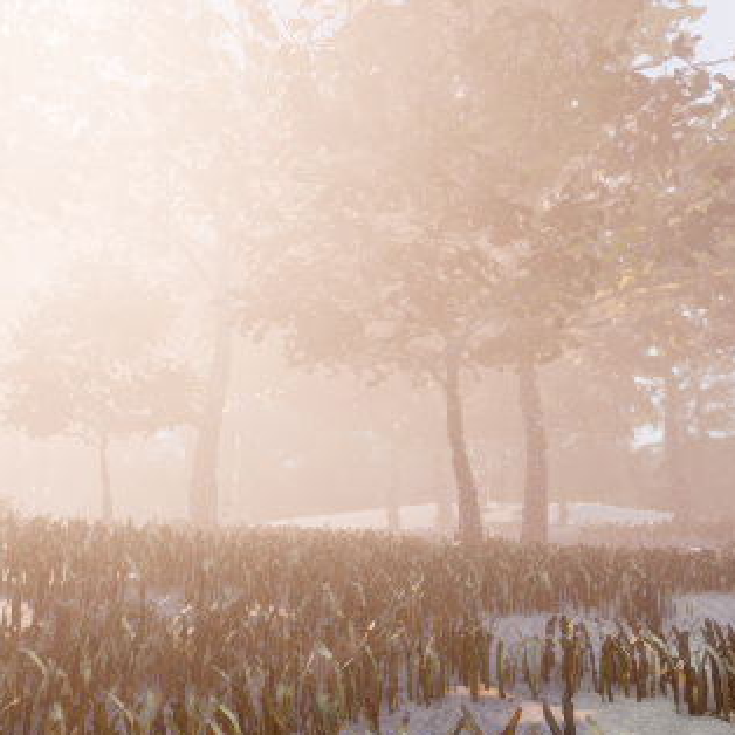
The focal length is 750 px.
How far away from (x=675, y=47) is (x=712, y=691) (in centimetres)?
2983

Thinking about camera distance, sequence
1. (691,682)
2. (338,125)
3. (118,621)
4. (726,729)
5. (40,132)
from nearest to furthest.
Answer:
(726,729) → (691,682) → (118,621) → (40,132) → (338,125)

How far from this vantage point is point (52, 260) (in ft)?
190

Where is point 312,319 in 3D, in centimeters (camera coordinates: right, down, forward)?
(-249, -177, 3223)

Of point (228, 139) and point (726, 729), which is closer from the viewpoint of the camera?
point (726, 729)

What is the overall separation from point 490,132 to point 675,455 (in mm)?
36705

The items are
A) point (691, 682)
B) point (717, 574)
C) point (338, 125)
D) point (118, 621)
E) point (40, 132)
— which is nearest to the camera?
point (691, 682)

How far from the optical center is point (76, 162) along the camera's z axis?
27512 mm

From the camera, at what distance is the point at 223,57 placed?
3400 centimetres

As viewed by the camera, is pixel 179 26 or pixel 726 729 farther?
pixel 179 26

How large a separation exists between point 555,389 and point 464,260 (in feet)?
126

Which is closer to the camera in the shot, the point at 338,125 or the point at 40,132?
the point at 40,132

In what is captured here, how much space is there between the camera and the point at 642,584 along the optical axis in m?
19.5

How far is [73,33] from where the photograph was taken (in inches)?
1249

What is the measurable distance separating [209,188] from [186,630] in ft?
89.6

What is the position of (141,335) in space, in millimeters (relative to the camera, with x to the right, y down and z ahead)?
(-11296, -1412, 36725)

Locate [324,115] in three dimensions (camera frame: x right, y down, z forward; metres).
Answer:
(-2.07, -9.89, 33.06)

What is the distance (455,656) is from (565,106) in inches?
991

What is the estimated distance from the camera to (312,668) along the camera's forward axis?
10.7m

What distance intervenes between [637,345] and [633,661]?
48354 millimetres

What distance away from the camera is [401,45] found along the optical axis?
112ft

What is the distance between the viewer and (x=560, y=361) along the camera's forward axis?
222ft

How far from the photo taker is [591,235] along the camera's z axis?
2896cm
